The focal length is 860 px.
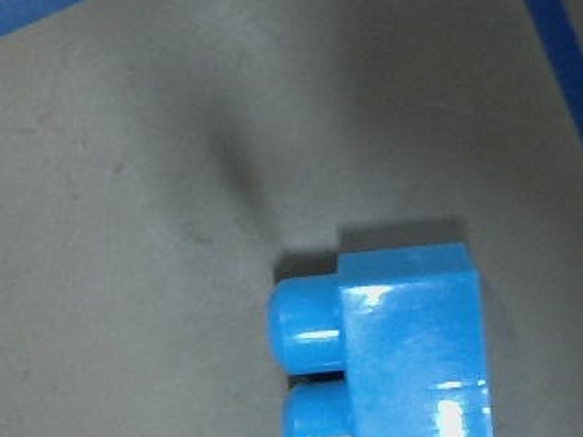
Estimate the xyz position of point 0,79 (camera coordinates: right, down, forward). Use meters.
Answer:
(-0.078, -0.038, 0.245)

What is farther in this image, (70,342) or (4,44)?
(70,342)

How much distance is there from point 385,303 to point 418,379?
0.023 metres

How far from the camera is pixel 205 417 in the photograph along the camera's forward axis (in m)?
0.267

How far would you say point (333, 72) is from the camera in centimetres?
23.8

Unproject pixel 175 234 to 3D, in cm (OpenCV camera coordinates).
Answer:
(-3.2, 0.4, 25.3)

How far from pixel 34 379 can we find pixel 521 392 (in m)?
0.144

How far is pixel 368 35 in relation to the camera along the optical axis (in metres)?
0.234

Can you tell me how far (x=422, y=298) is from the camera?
0.759 ft

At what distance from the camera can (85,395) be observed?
26.8 cm

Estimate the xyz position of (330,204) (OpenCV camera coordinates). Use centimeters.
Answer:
(1.1, -0.4, 24.8)

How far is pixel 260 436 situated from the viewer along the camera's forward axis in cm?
26.8

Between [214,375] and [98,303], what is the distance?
0.039m

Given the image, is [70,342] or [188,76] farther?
[70,342]

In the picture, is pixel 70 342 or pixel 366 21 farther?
pixel 70 342

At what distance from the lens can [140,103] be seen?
0.244m

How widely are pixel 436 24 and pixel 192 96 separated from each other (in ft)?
0.231

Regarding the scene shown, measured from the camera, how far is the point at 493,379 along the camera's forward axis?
25.7 cm

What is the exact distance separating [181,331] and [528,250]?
0.342 feet

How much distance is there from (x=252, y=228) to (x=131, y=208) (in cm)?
3.4

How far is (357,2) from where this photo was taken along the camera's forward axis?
0.232 metres
